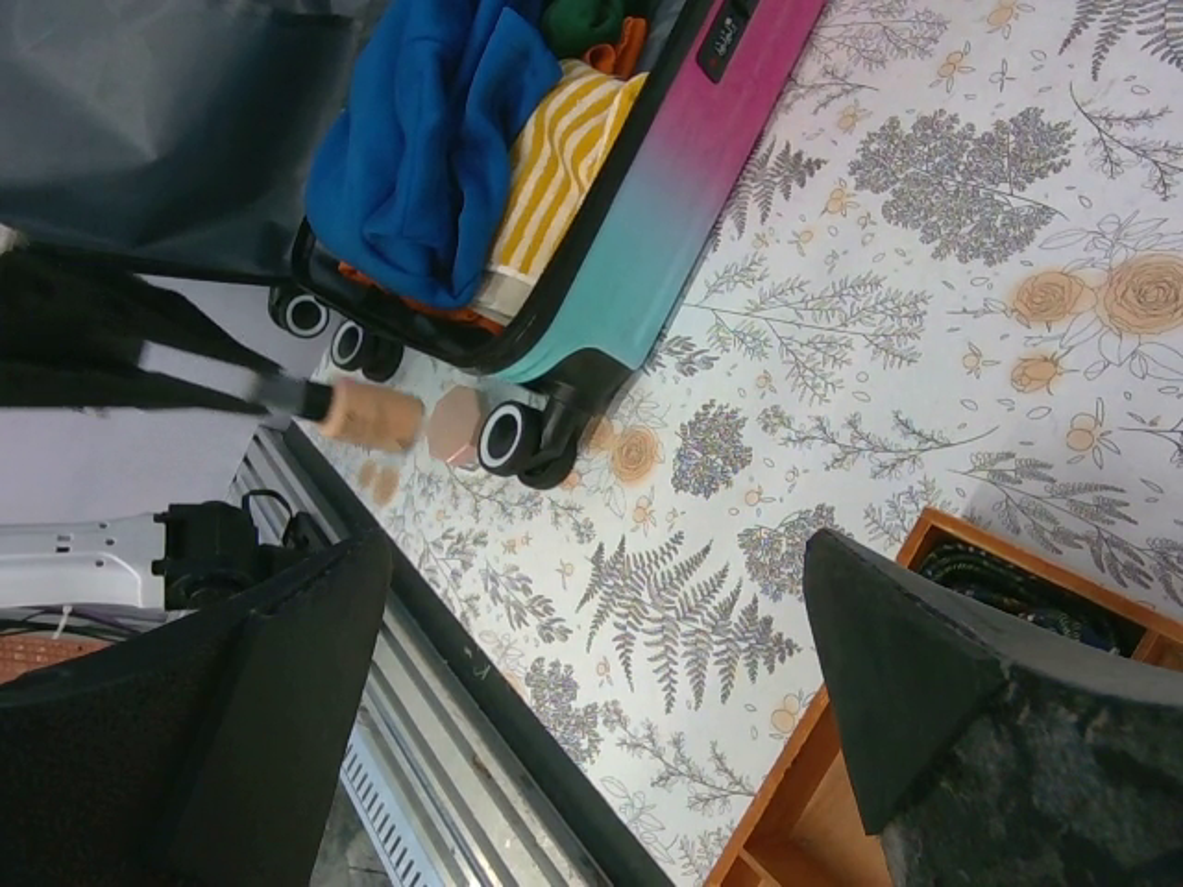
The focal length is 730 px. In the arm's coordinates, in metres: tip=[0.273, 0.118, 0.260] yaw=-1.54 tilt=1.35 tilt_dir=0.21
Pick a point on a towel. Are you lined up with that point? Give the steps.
Towel: pixel (409, 183)
Going straight down, the gripper lands at: (951, 663)
Gap right in the picture ≈ -0.227 m
Gap up in the picture ≈ 0.301 m
Picture right, in the arm's axes = (cos(yaw), sin(yaw)) = (cos(-1.54), sin(-1.54)) = (0.031, -1.000)
Picture up, in the arm's axes = (-sin(yaw), cos(yaw)) = (1.000, 0.031)
Move = gap right × picture right + gap up × picture up = -0.227 × (0.031, -1.000) + 0.301 × (1.000, 0.031) = (0.294, 0.236) m
New position = tip + move = (0.273, 0.118) + (0.294, 0.236) = (0.567, 0.354) m
Distance to move = √(0.294² + 0.236²) = 0.377 m
Lined up (within 0.02 m)? 0.377 ≥ 0.02, so no
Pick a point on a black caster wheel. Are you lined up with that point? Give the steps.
Black caster wheel: pixel (511, 433)
Going straight down, the gripper lands at: (951, 663)
Gap right in the picture ≈ -0.249 m
Gap up in the picture ≈ 0.173 m
Picture right, in the arm's axes = (cos(yaw), sin(yaw)) = (cos(-1.54), sin(-1.54)) = (0.031, -1.000)
Picture up, in the arm's axes = (-sin(yaw), cos(yaw)) = (1.000, 0.031)
Move = gap right × picture right + gap up × picture up = -0.249 × (0.031, -1.000) + 0.173 × (1.000, 0.031) = (0.165, 0.254) m
New position = tip + move = (0.273, 0.118) + (0.165, 0.254) = (0.438, 0.372) m
Distance to move = √(0.165² + 0.254²) = 0.303 m
Lined up (within 0.02 m)? 0.303 ≥ 0.02, so no
